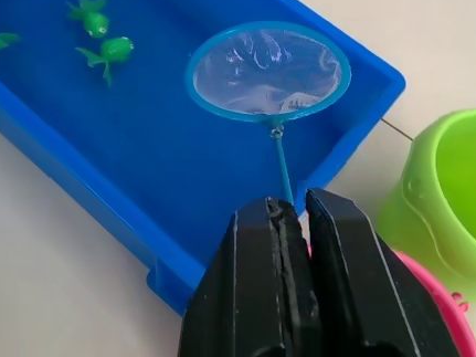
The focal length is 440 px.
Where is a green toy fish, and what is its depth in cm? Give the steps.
Position in the image: (96, 22)
Edge pixels: (70, 18), (105, 15)
Size in the image = sqrt((105 - 70)**2 + (18 - 15)**2) = 35 px
Real size ~ 2.7 cm
Distance from the camera = focal length * real size / size in the image = 440 * 2.7 / 35 = 33.9 cm
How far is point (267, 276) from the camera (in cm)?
6.3
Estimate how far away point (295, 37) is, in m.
0.226
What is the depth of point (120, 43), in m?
0.306
